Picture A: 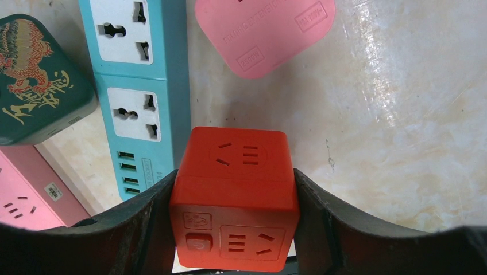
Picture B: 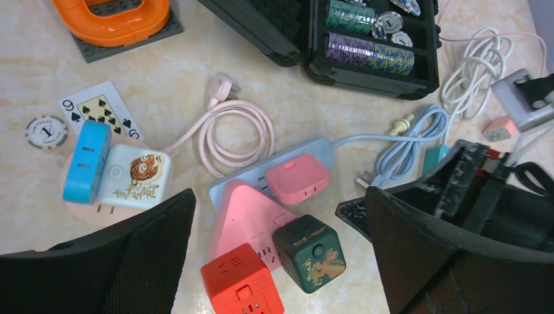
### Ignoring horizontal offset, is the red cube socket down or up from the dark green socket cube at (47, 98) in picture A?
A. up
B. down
B. down

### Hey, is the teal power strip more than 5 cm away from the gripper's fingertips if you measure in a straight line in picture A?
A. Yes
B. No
A. Yes

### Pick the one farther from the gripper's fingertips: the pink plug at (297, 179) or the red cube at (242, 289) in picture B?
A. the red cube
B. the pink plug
B. the pink plug

